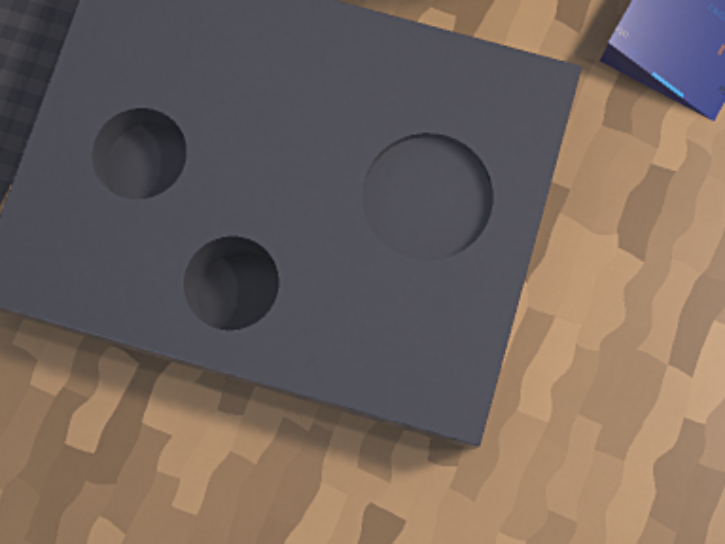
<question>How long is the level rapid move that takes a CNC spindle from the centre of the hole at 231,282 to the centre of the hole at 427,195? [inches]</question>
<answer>2.8</answer>
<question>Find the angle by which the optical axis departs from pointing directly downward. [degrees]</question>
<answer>11</answer>
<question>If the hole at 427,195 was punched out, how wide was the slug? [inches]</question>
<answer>1.7</answer>
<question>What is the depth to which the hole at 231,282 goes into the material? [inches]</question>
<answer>1.0</answer>
